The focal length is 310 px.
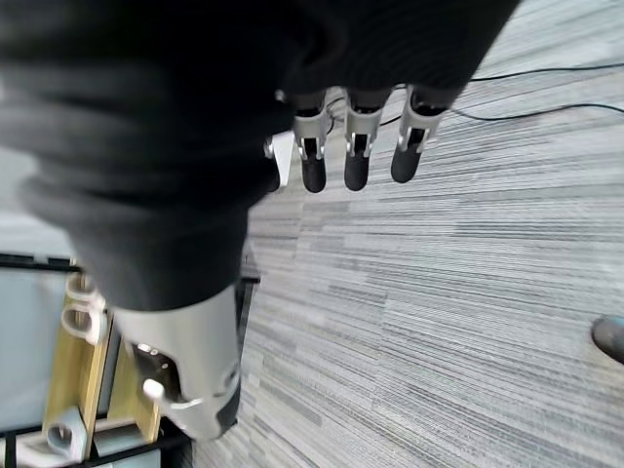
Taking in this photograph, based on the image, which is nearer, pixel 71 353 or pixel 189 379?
pixel 189 379

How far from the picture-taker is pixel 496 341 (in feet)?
1.925

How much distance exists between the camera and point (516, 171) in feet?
1.994

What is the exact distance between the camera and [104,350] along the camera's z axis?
85.7cm

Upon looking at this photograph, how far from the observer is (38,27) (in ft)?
0.121

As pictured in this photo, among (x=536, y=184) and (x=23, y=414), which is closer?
(x=536, y=184)

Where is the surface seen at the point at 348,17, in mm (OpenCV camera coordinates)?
(9, -40, 53)

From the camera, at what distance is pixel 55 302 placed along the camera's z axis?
37.92 inches

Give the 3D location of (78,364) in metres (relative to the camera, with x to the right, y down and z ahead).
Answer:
(-0.718, 0.380, 1.001)

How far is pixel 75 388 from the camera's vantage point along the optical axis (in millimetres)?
998

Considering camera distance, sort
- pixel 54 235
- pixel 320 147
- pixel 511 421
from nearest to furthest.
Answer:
pixel 320 147, pixel 511 421, pixel 54 235

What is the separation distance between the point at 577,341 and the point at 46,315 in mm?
1321

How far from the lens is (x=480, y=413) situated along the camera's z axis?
586 mm

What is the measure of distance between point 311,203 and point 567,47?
0.687 metres

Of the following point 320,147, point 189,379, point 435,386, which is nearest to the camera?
point 189,379

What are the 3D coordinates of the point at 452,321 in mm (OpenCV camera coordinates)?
(328, 155, 649)

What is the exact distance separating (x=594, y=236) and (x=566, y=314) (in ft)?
0.453

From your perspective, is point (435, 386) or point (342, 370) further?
point (342, 370)

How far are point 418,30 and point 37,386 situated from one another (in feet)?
4.253

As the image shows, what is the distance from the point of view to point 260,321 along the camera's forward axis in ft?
3.686

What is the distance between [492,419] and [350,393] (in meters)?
0.330

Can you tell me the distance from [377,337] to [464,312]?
0.217 metres

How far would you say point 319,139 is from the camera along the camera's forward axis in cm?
14.4
